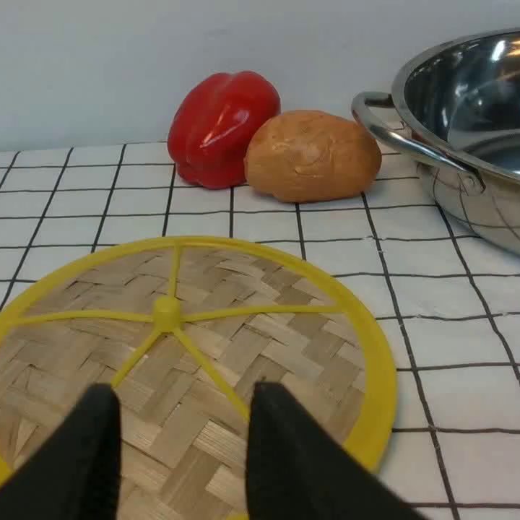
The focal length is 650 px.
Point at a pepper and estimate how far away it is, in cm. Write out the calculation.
Pixel: (230, 103)
Endpoints: (191, 184), (249, 70)
Span in pixels = sqrt((249 - 191)^2 + (184 - 70)^2) = 128 px
True span: about 9.2 cm
Distance = focal length * true span / span in pixels = 650 * 9.2 / 128 = 46.7 cm
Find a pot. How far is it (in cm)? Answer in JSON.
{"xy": [510, 98], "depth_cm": 48.7}
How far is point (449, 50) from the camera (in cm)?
46.9
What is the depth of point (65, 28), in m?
0.51
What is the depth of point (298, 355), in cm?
32.2
